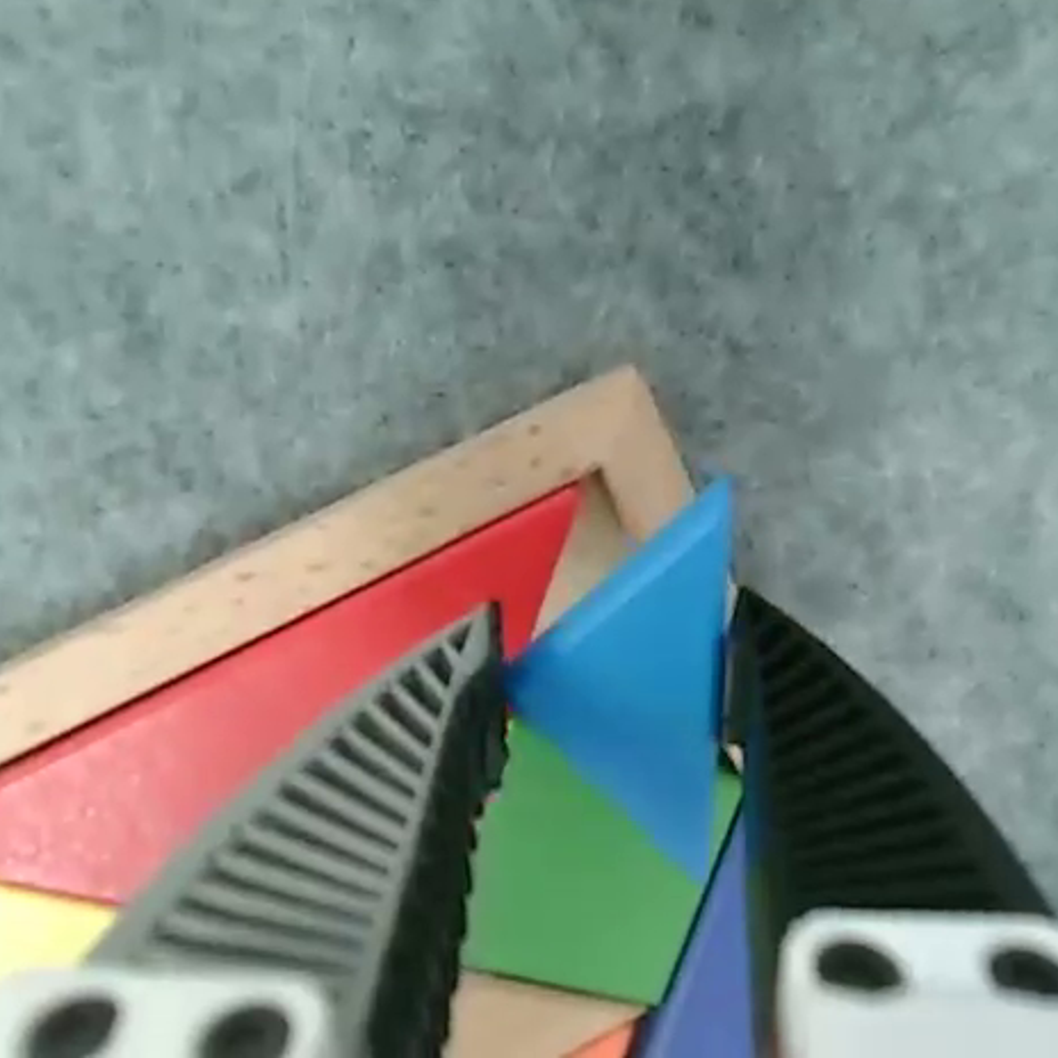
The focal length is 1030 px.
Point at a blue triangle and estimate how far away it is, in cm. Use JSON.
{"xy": [614, 682], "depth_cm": 12.0}
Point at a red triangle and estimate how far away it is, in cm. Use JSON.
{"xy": [83, 817], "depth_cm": 12.7}
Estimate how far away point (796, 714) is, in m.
0.104
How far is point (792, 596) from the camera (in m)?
0.152
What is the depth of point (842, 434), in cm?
15.0
